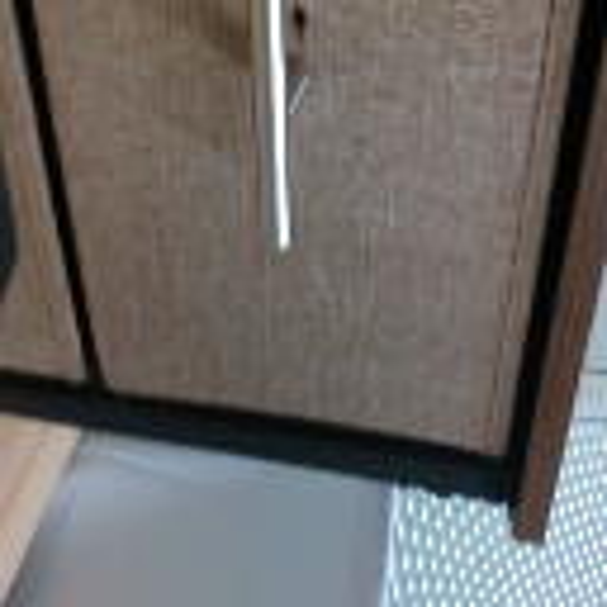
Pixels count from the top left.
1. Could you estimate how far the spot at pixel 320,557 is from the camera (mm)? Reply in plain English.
Relative to the camera, the spot at pixel 320,557 sits at a depth of 790 mm.
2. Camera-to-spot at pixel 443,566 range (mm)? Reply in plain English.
The range from the camera to the spot at pixel 443,566 is 936 mm.
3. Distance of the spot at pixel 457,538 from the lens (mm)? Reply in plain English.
The range from the camera to the spot at pixel 457,538 is 944 mm.
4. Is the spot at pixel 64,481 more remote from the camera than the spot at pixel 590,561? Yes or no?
No.
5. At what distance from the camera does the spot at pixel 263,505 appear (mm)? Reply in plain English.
The estimated depth of the spot at pixel 263,505 from the camera is 821 mm.
